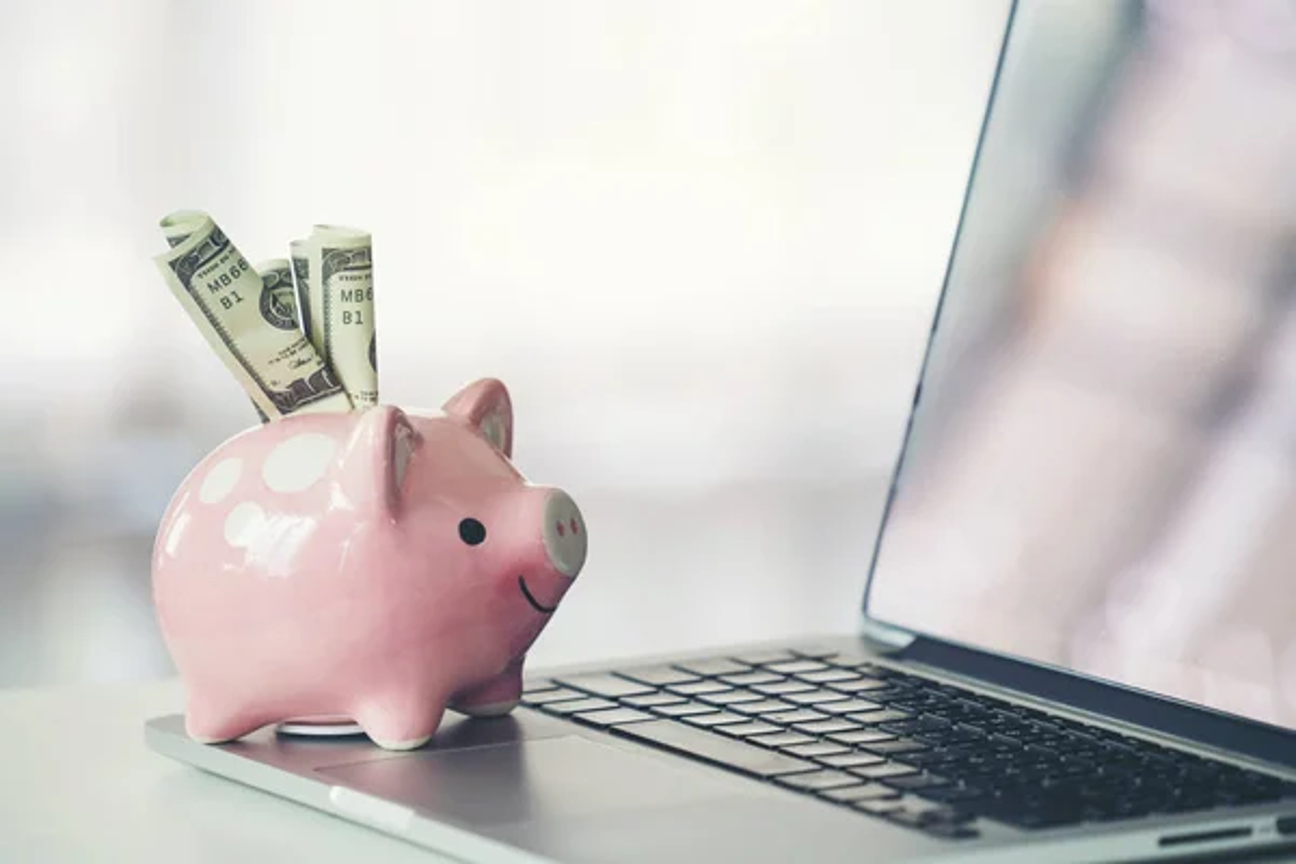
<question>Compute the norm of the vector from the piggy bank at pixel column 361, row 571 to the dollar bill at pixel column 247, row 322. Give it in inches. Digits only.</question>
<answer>3.6</answer>
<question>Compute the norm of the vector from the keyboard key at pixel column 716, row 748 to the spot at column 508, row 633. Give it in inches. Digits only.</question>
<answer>2.9</answer>
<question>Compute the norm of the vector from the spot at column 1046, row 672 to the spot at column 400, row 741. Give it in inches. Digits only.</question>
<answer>8.9</answer>
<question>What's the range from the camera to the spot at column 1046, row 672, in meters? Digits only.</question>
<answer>0.980</answer>
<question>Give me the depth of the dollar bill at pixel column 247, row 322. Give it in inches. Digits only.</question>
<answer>35.8</answer>
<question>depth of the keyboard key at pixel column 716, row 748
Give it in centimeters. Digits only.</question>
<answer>87.6</answer>
